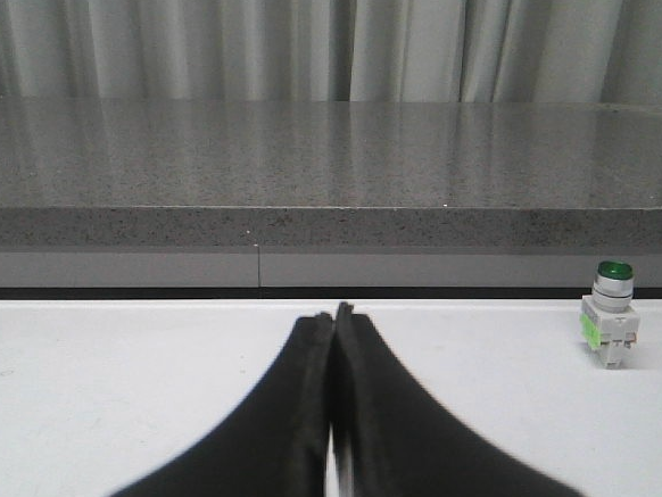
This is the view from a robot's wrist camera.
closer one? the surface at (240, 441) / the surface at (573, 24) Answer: surface at (240, 441)
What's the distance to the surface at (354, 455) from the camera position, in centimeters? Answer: 8
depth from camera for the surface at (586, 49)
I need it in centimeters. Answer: 109
